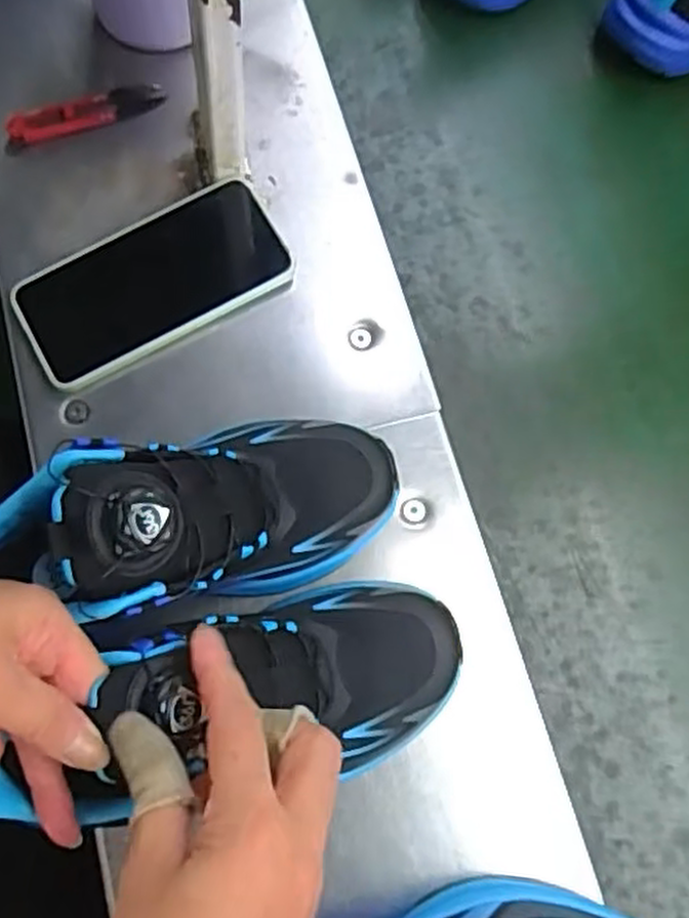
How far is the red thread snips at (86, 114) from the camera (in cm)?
50.5
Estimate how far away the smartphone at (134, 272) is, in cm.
46.8
